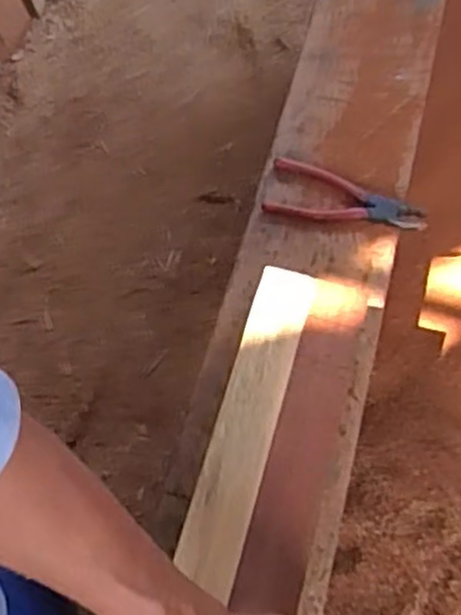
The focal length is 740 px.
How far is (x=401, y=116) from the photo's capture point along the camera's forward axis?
0.95 m

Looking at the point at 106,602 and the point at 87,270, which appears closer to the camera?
the point at 106,602

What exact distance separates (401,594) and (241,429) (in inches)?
10.08

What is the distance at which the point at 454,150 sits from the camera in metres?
1.21

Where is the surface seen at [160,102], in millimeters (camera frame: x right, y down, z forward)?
(-175, -516, 1826)

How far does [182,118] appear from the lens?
1.80m

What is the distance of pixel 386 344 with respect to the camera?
3.020 ft

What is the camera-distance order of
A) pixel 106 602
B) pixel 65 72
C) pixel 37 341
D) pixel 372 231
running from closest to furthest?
1. pixel 106 602
2. pixel 372 231
3. pixel 37 341
4. pixel 65 72

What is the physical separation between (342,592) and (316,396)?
0.737 feet

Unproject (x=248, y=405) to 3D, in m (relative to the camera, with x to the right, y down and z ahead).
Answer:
(0.016, 0.088, 0.667)

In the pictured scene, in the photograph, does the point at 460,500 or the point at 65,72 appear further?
the point at 65,72

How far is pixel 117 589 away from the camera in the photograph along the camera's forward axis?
0.43 metres

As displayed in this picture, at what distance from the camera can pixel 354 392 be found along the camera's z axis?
783 millimetres

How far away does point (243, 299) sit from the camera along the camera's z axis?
83.2 centimetres

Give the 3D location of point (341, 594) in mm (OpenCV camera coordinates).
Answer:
(110, 284, 746)

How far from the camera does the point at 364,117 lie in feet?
3.12

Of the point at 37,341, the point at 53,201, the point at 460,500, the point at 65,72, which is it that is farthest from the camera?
the point at 65,72

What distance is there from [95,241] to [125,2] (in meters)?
0.79

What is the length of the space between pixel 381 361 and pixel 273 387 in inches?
11.01

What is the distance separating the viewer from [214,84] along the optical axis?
6.039 feet

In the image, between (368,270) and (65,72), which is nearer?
(368,270)

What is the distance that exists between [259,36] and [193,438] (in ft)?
4.67

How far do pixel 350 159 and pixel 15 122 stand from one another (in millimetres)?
1111
